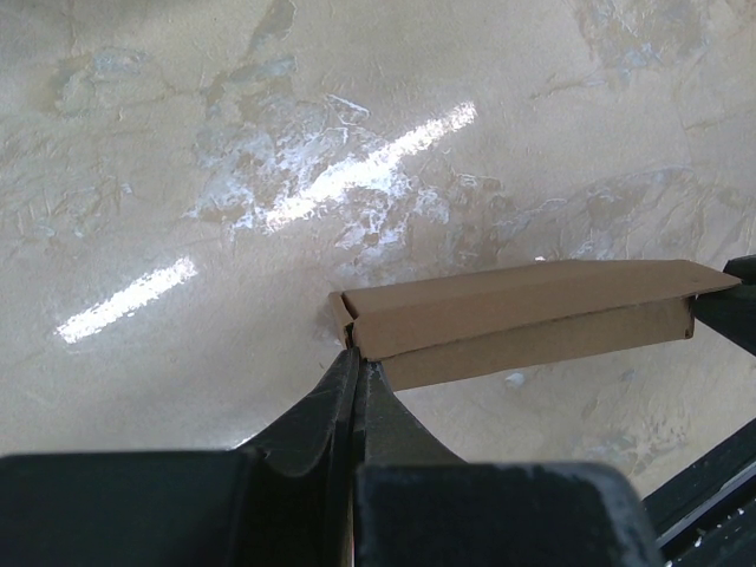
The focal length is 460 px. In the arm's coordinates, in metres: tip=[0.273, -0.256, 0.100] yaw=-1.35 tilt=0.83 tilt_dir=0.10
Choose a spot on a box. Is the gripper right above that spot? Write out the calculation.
Box: pixel (520, 319)
Where the gripper would land: (344, 332)
Gap right in the image ≈ 0.050 m
Gap up in the image ≈ 0.014 m
Image right, in the arm's axes = (cos(yaw), sin(yaw)) = (cos(-1.35), sin(-1.35)) = (0.219, -0.976)
Image up, in the arm's axes = (-sin(yaw), cos(yaw)) = (0.976, 0.219)
Move = gap right × image right + gap up × image up = 0.050 × (0.219, -0.976) + 0.014 × (0.976, 0.219) = (0.025, -0.046) m
New position = tip + move = (0.273, -0.256) + (0.025, -0.046) = (0.298, -0.302) m
Distance to move = √(0.025² + (-0.046)²) = 0.052 m
Lined up (within 0.02 m)? 0.052 ≥ 0.02, so no
